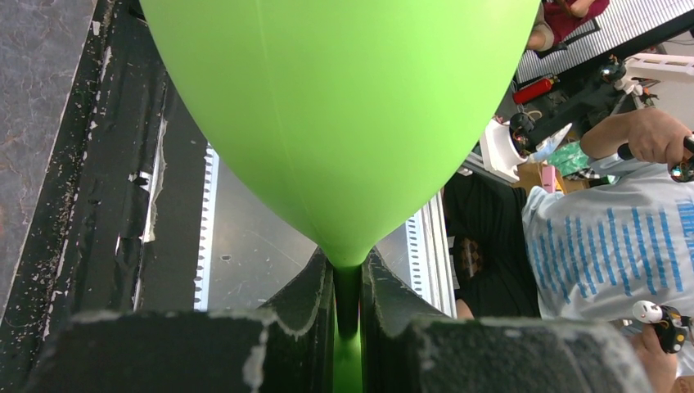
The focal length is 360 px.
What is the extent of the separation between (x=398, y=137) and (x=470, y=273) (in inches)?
39.85

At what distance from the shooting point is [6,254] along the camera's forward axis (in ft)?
0.916

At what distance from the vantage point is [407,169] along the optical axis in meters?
0.077

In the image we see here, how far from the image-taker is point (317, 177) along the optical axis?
0.248 ft

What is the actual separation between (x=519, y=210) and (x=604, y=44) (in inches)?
128.81

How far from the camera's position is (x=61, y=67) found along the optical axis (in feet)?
1.114

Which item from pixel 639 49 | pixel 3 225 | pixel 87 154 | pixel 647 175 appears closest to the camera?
pixel 3 225

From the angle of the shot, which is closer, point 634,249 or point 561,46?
point 634,249

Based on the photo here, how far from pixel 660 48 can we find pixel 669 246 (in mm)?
3394

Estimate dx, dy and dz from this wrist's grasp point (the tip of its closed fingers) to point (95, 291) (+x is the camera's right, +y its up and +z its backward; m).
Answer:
(-0.225, -0.064, -0.160)

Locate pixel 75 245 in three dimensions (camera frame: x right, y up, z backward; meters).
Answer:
(-0.245, -0.042, -0.310)

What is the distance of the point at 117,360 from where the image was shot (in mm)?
31

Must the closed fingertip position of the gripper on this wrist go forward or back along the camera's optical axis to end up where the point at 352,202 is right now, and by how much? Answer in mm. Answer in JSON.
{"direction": "back", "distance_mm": 68}

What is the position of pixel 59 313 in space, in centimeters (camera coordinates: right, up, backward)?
(-24.2, -9.6, -29.0)

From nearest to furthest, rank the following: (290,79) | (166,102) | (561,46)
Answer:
(290,79), (166,102), (561,46)

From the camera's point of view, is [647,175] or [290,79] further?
[647,175]

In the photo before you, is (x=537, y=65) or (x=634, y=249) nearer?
(x=634, y=249)

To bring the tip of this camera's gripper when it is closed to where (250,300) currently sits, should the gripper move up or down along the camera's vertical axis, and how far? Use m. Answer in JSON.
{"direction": "down", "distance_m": 0.097}

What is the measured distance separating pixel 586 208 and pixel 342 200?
99.8cm

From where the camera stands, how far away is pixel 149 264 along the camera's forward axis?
0.342m

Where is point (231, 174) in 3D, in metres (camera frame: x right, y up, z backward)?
(-0.147, 0.028, -0.429)

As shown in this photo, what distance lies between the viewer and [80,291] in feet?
0.993

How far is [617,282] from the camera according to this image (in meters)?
0.799

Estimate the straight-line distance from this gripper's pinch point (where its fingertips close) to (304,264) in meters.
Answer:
0.326

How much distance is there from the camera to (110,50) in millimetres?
373

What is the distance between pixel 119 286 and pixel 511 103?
159.55 inches

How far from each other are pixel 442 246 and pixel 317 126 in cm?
65.9
